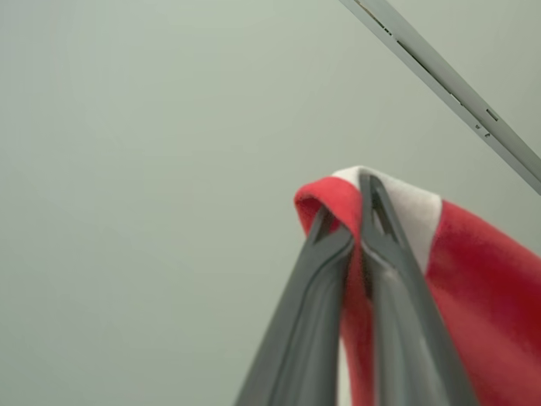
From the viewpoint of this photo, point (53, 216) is 495 millimetres away.
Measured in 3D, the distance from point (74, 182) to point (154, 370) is 242 millimetres.
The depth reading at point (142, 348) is 483 millimetres.
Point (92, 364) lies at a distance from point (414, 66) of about 668 millimetres.
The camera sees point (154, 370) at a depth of 484 millimetres.
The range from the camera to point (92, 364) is 467 millimetres.
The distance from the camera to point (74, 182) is 507 millimetres.
